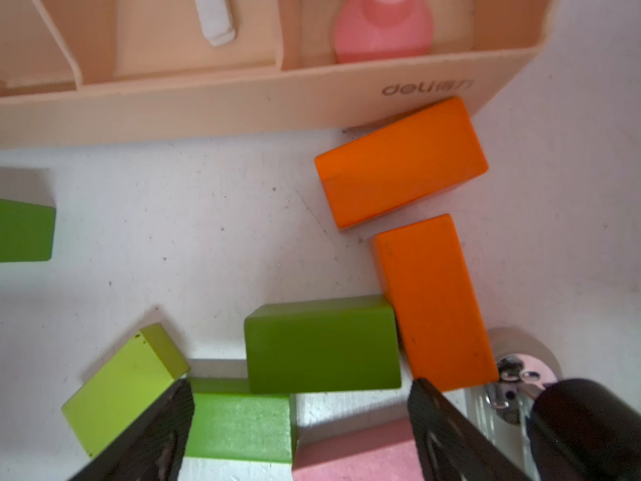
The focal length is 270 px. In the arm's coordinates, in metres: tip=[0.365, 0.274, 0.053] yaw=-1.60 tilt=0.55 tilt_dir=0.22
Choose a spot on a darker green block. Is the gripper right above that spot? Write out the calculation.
Darker green block: pixel (321, 343)
Where the gripper would land: (311, 377)
Offset right in the picture: about 0.004 m
Offset up in the picture: about 0.012 m
Picture right, in the arm's axes = (cos(yaw), sin(yaw)) = (cos(-1.60), sin(-1.60)) = (-0.029, -1.000)
Picture up, in the arm's axes = (-sin(yaw), cos(yaw)) = (1.000, -0.029)
Move = offset right * picture right + offset up * picture up = 0.004 * (-0.029, -1.000) + 0.012 * (1.000, -0.029) = (0.012, -0.004) m
Target = tip + move = (0.365, 0.274) + (0.012, -0.004) = (0.377, 0.270) m
Length of the move = sqrt(0.012^2 + (-0.004)^2) = 0.013 m
Lined up (within 0.02 m)? 0.013 < 0.02, so yes
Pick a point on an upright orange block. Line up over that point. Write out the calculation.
Upright orange block: pixel (434, 303)
Where the gripper would land: (311, 377)
Offset right in the picture: about 0.047 m
Offset up in the picture: about 0.028 m
Picture right, in the arm's axes = (cos(yaw), sin(yaw)) = (cos(-1.60), sin(-1.60)) = (-0.029, -1.000)
Picture up, in the arm's axes = (-sin(yaw), cos(yaw)) = (1.000, -0.029)
Move = offset right * picture right + offset up * picture up = 0.047 * (-0.029, -1.000) + 0.028 * (1.000, -0.029) = (0.027, -0.048) m
Target = tip + move = (0.365, 0.274) + (0.027, -0.048) = (0.392, 0.226) m
Length of the move = sqrt(0.027^2 + (-0.048)^2) = 0.055 m
Lined up before the move (within 0.02 m)? 0.055 >= 0.02, so no
